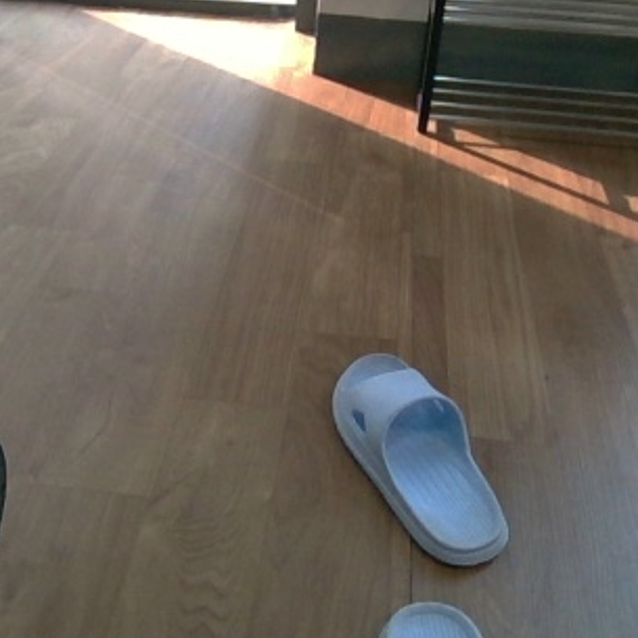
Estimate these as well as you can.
Along its longest axis, the pale slide sandal near (402, 429) measures 22 cm.
The pale slide sandal near (402, 429) appears at a camera distance of 77 cm.
